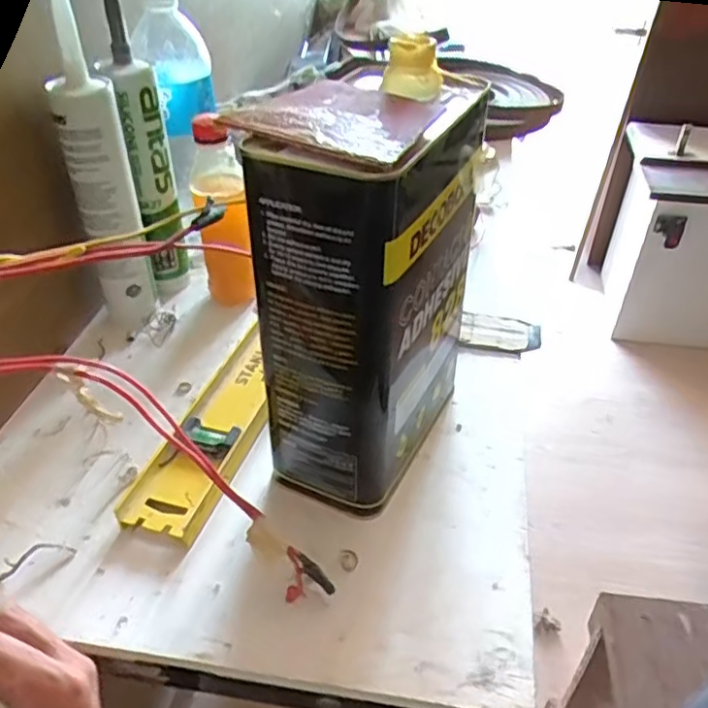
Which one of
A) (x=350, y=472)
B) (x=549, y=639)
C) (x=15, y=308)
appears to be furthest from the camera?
(x=549, y=639)

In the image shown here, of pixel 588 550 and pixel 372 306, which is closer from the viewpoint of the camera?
pixel 372 306

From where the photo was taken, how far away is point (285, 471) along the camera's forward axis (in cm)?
45.5

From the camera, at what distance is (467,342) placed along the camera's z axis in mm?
599

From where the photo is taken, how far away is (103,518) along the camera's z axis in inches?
17.70

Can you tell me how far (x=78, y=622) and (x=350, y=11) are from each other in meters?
1.273

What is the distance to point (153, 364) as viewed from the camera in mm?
589

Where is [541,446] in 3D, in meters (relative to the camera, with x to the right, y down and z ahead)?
(0.442, 0.218, 1.549)

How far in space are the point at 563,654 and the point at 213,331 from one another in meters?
0.915

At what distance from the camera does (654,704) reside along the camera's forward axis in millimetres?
707

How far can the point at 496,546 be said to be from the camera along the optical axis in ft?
1.421

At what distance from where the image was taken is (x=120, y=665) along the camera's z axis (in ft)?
1.265

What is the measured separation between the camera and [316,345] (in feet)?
1.206

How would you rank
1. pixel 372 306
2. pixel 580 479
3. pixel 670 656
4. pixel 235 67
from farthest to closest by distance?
pixel 580 479, pixel 235 67, pixel 670 656, pixel 372 306

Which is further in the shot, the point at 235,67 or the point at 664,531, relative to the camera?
the point at 664,531

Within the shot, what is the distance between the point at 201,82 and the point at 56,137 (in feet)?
0.561

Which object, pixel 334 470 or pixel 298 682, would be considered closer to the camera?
pixel 298 682

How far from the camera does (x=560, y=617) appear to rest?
3.895 feet

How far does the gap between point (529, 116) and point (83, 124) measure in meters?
0.713

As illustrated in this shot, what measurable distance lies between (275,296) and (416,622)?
210mm

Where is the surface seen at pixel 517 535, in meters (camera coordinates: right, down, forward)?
(0.109, 0.121, 0.439)

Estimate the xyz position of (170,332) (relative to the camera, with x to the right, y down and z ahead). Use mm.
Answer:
(-173, -21, 619)

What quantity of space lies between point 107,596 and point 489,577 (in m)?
0.237
